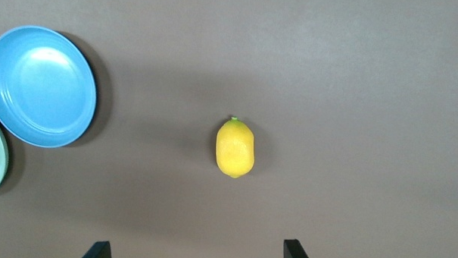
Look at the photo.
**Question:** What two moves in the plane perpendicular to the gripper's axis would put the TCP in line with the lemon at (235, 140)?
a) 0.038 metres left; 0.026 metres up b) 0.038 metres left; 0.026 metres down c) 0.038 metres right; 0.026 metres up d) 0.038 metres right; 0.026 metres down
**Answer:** c)

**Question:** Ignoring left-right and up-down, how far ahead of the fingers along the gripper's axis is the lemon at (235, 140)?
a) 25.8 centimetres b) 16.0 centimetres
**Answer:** a)

